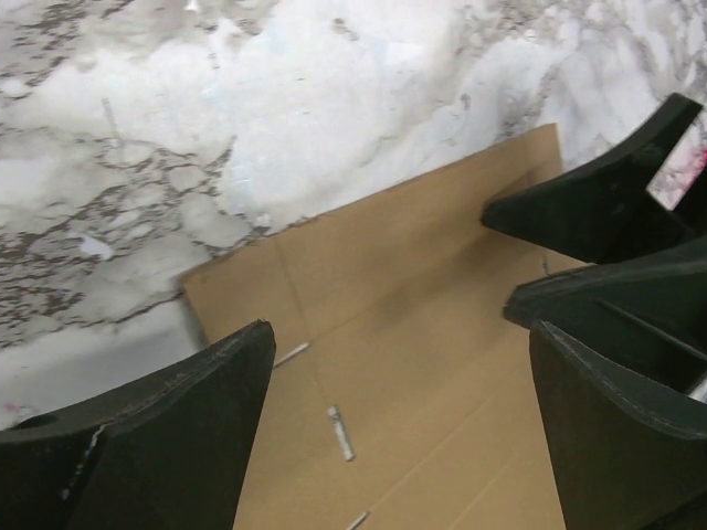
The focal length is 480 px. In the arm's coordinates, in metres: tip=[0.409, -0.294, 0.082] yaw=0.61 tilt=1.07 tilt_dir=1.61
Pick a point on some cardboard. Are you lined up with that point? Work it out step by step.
Cardboard: at (381, 284)
Where the gripper would land if it went straight down: (295, 312)
Offset right in the image ≈ 0.044 m
Offset up in the image ≈ 0.009 m
Image right, in the arm's axes = (cos(yaw), sin(yaw)) = (cos(0.61), sin(0.61)) = (0.820, 0.573)
Image up, in the arm's axes = (-sin(yaw), cos(yaw)) = (-0.573, 0.820)
Move = offset right × image right + offset up × image up = 0.044 × (0.820, 0.573) + 0.009 × (-0.573, 0.820) = (0.031, 0.033) m
Goal = tip + move = (0.409, -0.294) + (0.031, 0.033) = (0.440, -0.261) m
Distance to move = √(0.031² + 0.033²) = 0.045 m
Lined up (within 0.02 m)? 0.045 ≥ 0.02, so no
